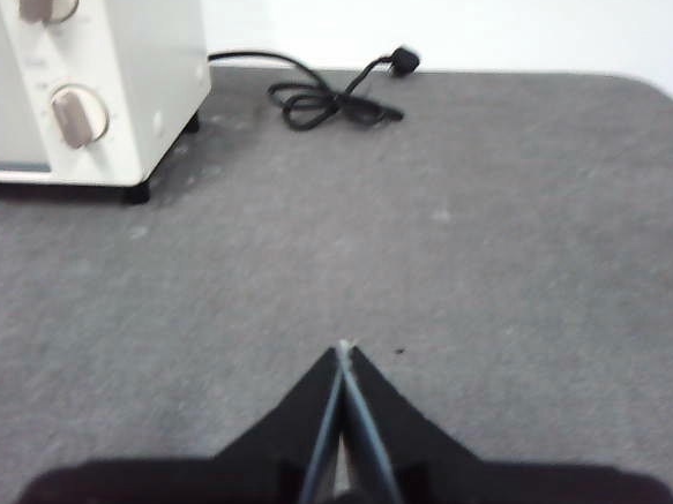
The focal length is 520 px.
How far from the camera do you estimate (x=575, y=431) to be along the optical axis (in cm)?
24.6

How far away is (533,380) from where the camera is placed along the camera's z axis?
27.2 centimetres

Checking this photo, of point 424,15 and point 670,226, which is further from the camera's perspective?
point 424,15

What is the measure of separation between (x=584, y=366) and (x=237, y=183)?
11.80 inches

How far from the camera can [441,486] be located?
0.177 feet

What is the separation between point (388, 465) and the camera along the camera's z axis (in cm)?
7.7

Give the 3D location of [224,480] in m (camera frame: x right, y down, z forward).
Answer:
(-0.012, 0.024, 0.054)

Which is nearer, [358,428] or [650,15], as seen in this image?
[358,428]

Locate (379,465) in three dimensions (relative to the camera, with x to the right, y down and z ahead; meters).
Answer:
(0.007, 0.033, 0.081)

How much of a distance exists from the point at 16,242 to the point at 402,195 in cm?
28.7

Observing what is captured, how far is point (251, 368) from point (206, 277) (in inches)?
3.44

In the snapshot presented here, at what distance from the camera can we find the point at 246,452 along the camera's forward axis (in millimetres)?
79

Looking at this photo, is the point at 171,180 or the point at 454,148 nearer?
the point at 171,180

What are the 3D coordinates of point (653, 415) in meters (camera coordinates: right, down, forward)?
(0.156, 0.081, 0.254)

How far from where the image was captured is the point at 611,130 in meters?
0.558

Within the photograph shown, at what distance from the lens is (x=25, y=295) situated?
32.0 centimetres

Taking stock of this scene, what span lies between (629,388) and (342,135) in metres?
0.362

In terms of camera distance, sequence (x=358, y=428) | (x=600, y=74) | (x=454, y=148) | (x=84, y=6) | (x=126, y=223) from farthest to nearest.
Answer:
1. (x=600, y=74)
2. (x=454, y=148)
3. (x=126, y=223)
4. (x=84, y=6)
5. (x=358, y=428)

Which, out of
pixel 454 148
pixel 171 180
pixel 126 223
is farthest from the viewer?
pixel 454 148

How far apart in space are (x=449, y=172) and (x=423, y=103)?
18.3cm

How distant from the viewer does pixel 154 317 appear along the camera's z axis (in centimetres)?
30.6

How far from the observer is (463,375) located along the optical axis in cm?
27.4

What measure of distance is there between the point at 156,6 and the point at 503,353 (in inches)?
13.50
